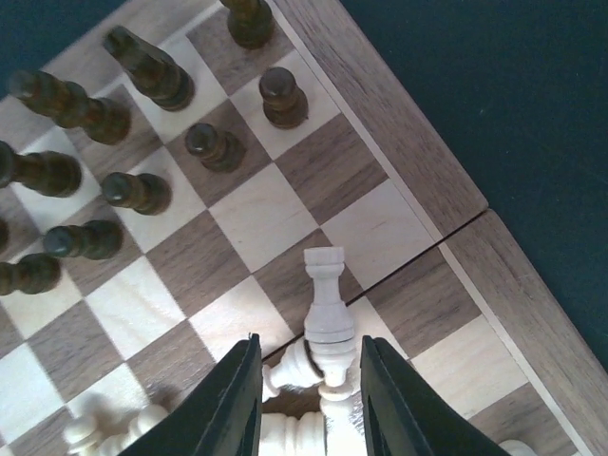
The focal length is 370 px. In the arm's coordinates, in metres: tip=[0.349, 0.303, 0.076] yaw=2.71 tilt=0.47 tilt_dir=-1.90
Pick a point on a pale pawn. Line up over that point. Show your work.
Pale pawn: pixel (81, 434)
Where the gripper would land: (314, 331)
Gap right in the image ≈ -0.085 m
Gap up in the image ≈ -0.040 m
Image right, in the arm's axes = (cos(yaw), sin(yaw)) = (cos(2.71), sin(2.71)) = (-0.908, 0.418)
Image up, in the arm's axes = (-sin(yaw), cos(yaw)) = (-0.418, -0.908)
Move = gap right * image right + gap up * image up = -0.085 * (-0.908, 0.418) + (-0.040) * (-0.418, -0.908) = (0.094, 0.001) m
Goal = tip + move = (0.349, 0.303) + (0.094, 0.001) = (0.443, 0.304) m
Distance to move = sqrt(0.094^2 + 0.001^2) = 0.094 m
Lined up already (within 0.02 m)? 0.094 >= 0.02, so no
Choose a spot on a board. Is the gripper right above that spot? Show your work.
Board: pixel (134, 327)
Where the gripper would land: (314, 331)
Gap right in the image ≈ -0.070 m
Gap up in the image ≈ -0.004 m
Image right, in the arm's axes = (cos(yaw), sin(yaw)) = (cos(2.71), sin(2.71)) = (-0.908, 0.418)
Image up, in the arm's axes = (-sin(yaw), cos(yaw)) = (-0.418, -0.908)
Move = gap right * image right + gap up * image up = -0.070 * (-0.908, 0.418) + (-0.004) * (-0.418, -0.908) = (0.065, -0.026) m
Goal = tip + move = (0.349, 0.303) + (0.065, -0.026) = (0.414, 0.277) m
Distance to move = sqrt(0.065^2 + (-0.026)^2) = 0.070 m
Lined up (within 0.02 m)? 0.070 >= 0.02, so no
